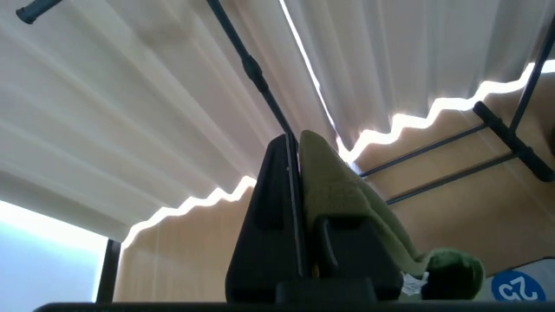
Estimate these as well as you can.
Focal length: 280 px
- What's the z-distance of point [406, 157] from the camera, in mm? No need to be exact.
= 1238
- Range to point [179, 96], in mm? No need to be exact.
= 985
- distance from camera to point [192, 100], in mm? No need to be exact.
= 983
